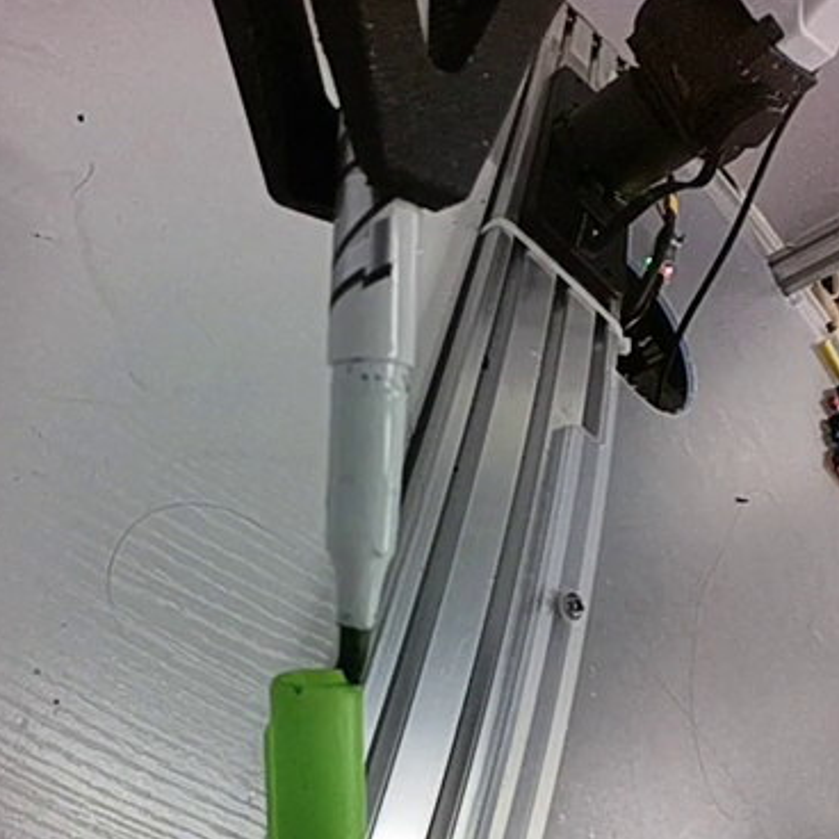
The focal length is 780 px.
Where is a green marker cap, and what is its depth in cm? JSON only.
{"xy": [315, 821], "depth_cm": 8.4}
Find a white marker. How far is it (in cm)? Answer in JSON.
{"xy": [365, 413], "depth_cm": 8.3}
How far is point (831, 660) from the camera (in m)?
0.436
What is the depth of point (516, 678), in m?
0.260
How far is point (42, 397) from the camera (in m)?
0.208
